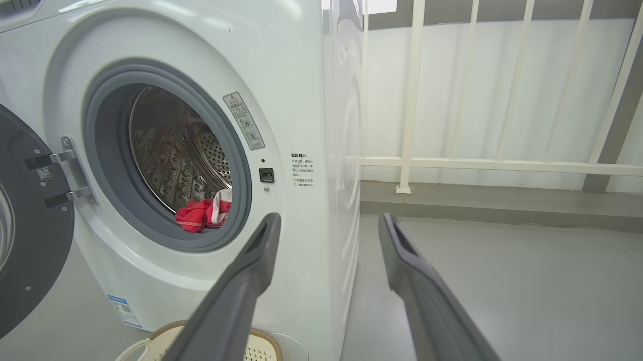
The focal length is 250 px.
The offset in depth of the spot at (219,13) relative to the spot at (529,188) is -91.7 centimeters.
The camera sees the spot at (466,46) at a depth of 99.3 centimeters.
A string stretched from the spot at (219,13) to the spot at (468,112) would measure 112.9 centimeters.
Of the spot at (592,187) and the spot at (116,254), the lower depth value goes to the spot at (116,254).
